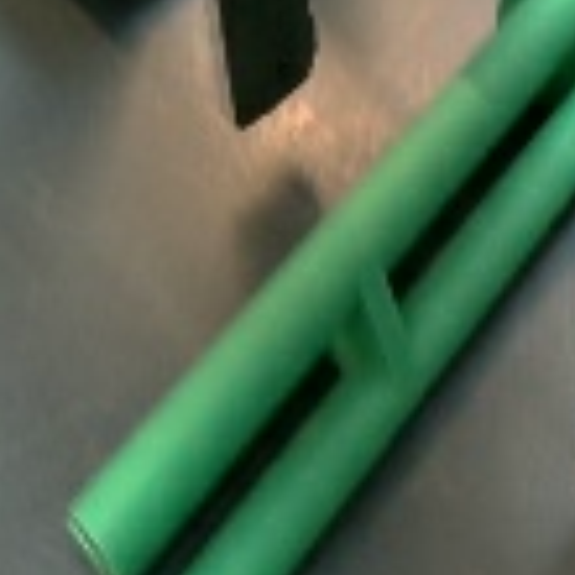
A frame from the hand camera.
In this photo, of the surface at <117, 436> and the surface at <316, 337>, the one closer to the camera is the surface at <316, 337>.
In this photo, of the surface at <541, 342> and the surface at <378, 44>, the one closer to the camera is the surface at <541, 342>.
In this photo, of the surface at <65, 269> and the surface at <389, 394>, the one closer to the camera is the surface at <389, 394>.
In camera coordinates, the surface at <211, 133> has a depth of 189 millimeters.
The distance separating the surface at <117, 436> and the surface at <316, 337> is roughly 46 millimeters.
